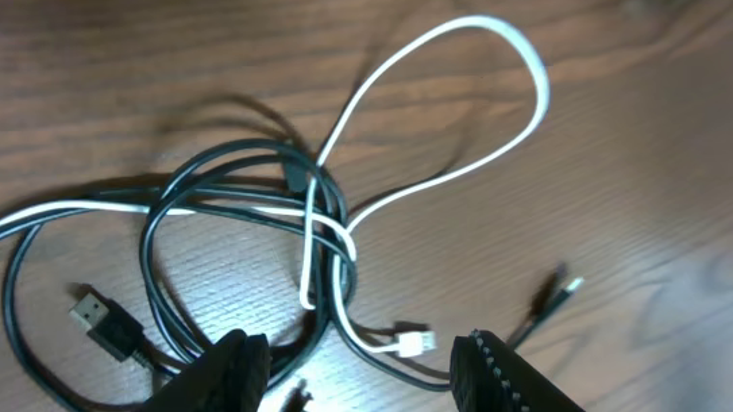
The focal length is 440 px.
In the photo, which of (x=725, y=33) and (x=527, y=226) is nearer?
(x=527, y=226)

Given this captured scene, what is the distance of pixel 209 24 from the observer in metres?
0.206

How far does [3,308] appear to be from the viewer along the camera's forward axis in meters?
0.187

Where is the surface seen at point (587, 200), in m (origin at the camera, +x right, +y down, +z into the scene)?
(0.161, -0.004, 0.319)

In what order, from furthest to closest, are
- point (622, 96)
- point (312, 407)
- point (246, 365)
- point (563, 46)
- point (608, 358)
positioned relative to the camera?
point (608, 358)
point (622, 96)
point (563, 46)
point (312, 407)
point (246, 365)

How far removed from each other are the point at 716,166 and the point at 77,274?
47.0 cm

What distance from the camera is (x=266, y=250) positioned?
23.1 centimetres

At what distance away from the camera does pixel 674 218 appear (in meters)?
0.361

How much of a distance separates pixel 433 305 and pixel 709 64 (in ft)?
1.002

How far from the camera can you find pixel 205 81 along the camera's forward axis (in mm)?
209

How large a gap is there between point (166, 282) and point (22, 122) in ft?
0.305

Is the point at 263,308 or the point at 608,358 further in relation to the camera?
the point at 608,358

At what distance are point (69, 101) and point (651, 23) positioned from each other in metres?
0.377

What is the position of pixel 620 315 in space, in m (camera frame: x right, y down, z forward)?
(0.202, 0.087, 0.349)

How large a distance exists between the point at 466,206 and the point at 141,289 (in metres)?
0.189

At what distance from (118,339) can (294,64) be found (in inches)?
6.22

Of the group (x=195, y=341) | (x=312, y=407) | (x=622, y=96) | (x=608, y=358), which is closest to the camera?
(x=195, y=341)

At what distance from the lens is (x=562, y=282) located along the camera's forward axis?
32.0 centimetres

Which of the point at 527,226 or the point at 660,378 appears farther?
the point at 660,378

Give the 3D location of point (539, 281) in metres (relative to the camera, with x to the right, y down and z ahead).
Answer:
(0.122, 0.053, 0.310)

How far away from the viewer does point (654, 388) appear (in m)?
0.379

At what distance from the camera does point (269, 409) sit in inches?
9.57

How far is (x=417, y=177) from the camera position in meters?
0.261
